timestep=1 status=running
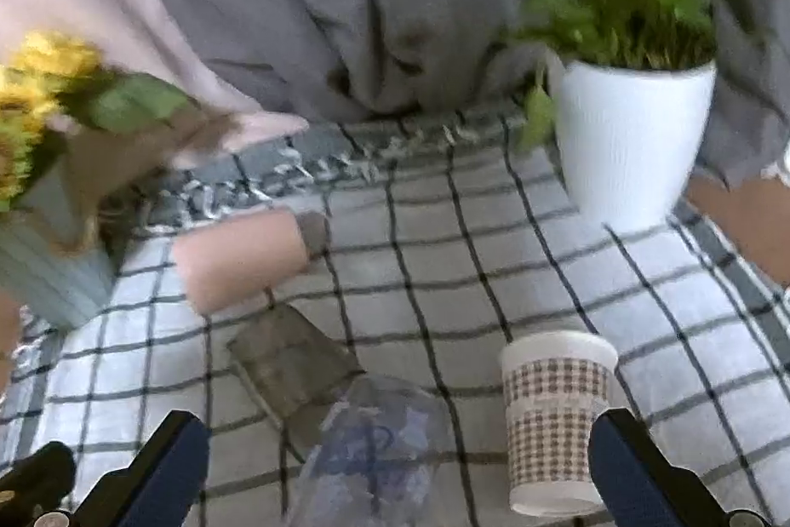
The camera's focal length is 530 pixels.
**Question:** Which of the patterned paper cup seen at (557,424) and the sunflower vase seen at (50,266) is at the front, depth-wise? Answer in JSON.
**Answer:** {"result": "patterned paper cup"}

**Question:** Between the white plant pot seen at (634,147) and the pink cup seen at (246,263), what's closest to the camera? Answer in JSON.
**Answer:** {"result": "white plant pot"}

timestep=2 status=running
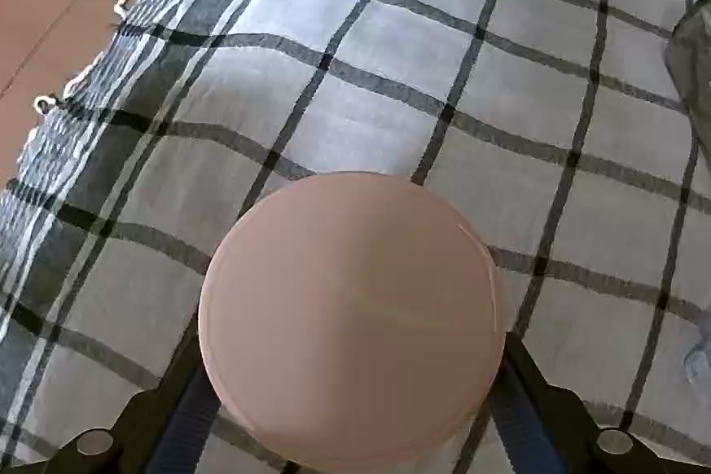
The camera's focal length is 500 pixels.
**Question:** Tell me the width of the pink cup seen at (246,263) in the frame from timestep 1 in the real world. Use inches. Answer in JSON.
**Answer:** {"result_in": 2.9}

